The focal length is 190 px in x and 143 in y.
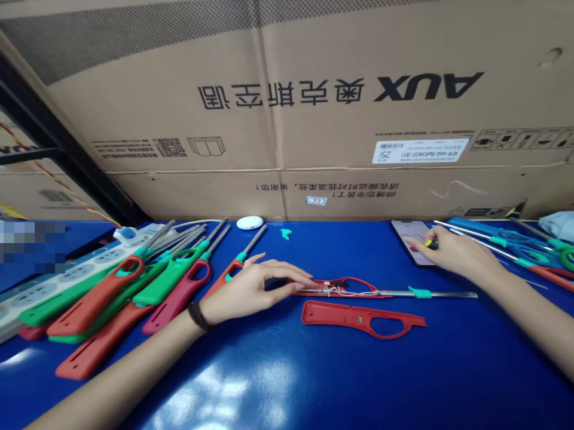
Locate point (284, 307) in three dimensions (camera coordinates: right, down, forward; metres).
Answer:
(-0.002, 0.169, 0.266)

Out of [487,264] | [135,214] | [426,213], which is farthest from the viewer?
[135,214]

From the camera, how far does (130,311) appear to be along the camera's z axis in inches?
10.79

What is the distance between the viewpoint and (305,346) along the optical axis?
8.77 inches

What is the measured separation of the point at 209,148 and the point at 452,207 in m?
0.526

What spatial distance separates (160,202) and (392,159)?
517mm

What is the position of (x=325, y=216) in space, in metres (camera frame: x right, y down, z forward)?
(0.092, 0.004, 0.450)

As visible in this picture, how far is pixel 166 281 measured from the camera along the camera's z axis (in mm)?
302

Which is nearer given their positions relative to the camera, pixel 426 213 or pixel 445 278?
pixel 445 278

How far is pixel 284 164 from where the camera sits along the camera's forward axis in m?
0.360

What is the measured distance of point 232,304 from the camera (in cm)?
21.2

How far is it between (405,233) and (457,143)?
22.8cm

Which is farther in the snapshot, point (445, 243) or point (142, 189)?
point (142, 189)

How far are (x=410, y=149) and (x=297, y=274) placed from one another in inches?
12.72

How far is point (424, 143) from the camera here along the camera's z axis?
0.979ft

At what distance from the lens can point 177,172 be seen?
0.401 metres

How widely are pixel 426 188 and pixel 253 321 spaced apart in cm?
42.8

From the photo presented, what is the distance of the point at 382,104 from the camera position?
29.2 cm

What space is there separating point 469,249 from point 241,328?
0.339m

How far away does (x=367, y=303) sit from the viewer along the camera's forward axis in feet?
0.838

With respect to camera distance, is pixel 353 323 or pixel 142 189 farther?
pixel 142 189

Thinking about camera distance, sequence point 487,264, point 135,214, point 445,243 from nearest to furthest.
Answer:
point 487,264 → point 445,243 → point 135,214

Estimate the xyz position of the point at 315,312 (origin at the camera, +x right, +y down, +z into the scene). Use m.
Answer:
(0.039, 0.171, 0.252)
